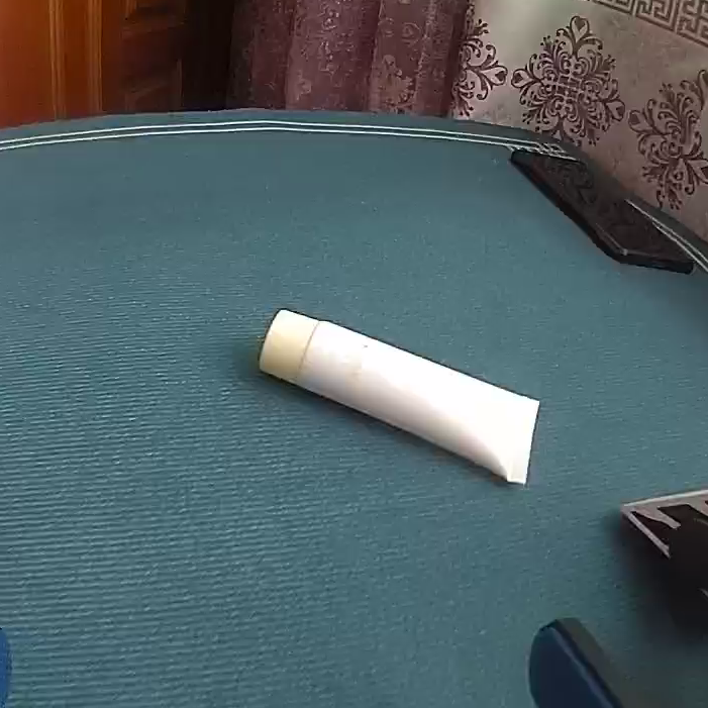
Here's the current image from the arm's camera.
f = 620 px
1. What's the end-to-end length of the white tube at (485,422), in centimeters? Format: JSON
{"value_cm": 10}
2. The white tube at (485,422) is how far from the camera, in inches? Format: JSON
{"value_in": 8}
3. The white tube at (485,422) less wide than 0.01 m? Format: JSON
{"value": false}
